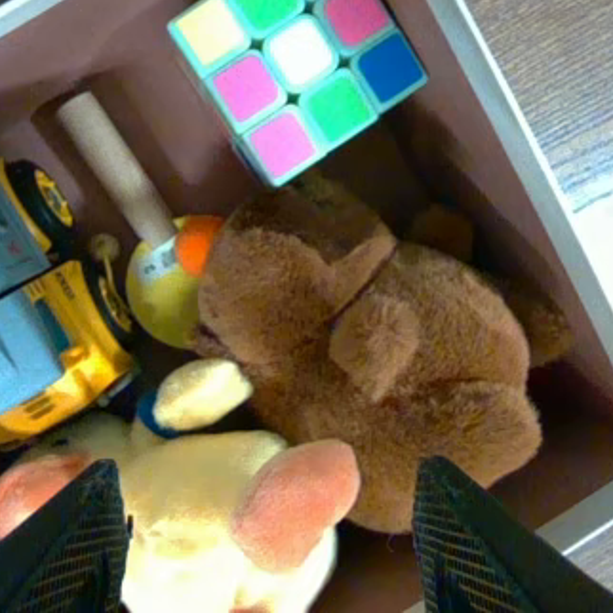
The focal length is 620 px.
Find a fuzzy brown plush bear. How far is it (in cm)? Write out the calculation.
Position in the image: (374, 336)
Opposite edges: (204, 275), (530, 456)
Size in pixels = sqrt((530 - 204)^2 + (456 - 275)^2) = 373 px
Actual size: about 10.2 cm
Distance from the camera = focal length * actual size / size in pixels = 620 * 10.2 / 373 = 17.0 cm
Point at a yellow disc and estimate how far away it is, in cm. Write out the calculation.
Position in the image: (162, 288)
Opposite edges: (161, 246), (161, 339)
Size in pixels = 339 - 246 = 93 px
Actual size: about 3.4 cm
Distance from the camera = focal length * actual size / size in pixels = 620 * 3.4 / 93 = 22.7 cm
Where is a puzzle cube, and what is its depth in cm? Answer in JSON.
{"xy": [297, 52], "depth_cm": 18.0}
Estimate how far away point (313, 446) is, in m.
0.143
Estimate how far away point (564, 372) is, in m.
0.203
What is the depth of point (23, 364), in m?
0.169
